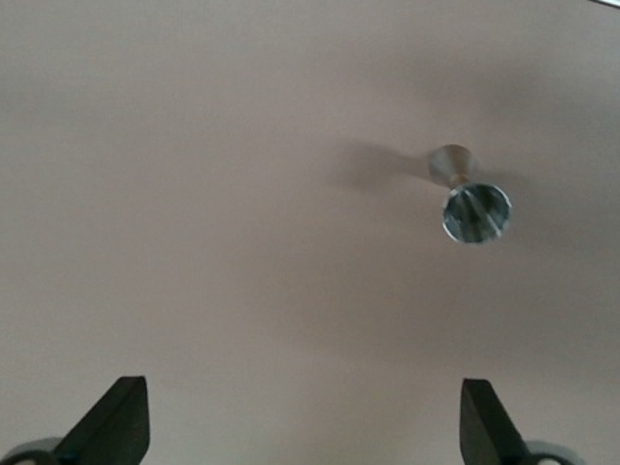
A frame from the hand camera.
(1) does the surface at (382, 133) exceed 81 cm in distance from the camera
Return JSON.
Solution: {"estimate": false}
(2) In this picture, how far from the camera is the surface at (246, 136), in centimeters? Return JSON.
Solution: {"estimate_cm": 47.3}
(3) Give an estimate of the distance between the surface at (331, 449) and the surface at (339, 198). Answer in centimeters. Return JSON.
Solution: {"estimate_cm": 30.5}
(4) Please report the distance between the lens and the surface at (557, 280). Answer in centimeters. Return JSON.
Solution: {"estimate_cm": 50.7}
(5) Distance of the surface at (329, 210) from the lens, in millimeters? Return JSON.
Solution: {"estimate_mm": 497}
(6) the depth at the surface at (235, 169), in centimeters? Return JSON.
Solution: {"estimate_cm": 48.7}
